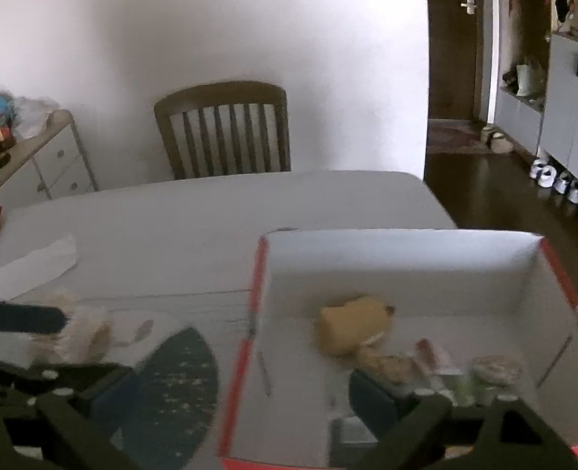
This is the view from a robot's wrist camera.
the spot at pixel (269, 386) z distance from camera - 332 mm
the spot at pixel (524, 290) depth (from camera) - 355 mm
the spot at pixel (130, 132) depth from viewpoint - 1317 mm
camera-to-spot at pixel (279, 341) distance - 379 mm
